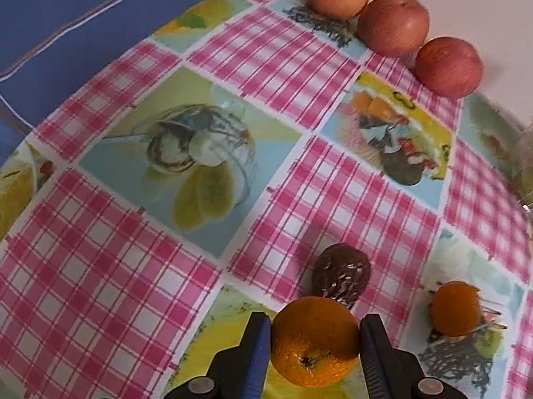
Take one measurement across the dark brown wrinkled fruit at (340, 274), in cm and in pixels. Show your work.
Real span ~ 3.3 cm
Edge pixels: (313, 264), (367, 284)
Apparent span = sqrt((367 - 313)**2 + (284 - 264)**2) = 58 px
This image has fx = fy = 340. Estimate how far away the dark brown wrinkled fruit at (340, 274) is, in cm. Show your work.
Depth = focal length * real span / apparent span = 340 * 3.3 / 58 = 19.3 cm
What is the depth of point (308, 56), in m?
0.280
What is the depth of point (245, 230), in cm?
20.3
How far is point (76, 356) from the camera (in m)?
0.139
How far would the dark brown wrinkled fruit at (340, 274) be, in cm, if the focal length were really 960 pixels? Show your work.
Depth = focal length * real span / apparent span = 960 * 3.3 / 58 = 54.6 cm
